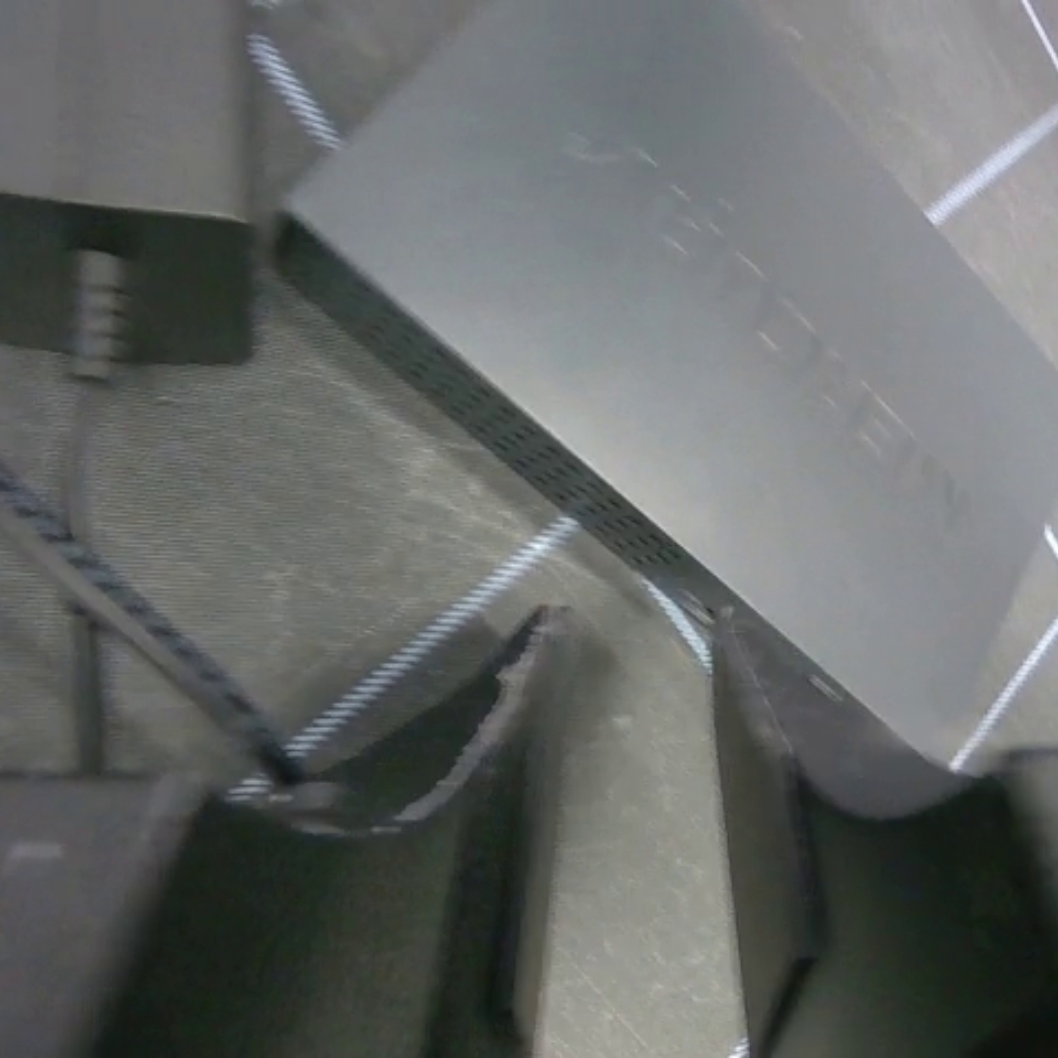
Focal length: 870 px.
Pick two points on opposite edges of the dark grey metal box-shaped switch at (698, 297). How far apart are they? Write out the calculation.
Real size ≈ 15.6 cm
Opposite edges: (428, 65), (1020, 573)
Size in pixels = √((1020 − 428)² + (573 − 65)²) = 780 px
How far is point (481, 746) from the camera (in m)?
0.09
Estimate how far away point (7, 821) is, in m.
0.03
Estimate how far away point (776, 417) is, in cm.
16.9
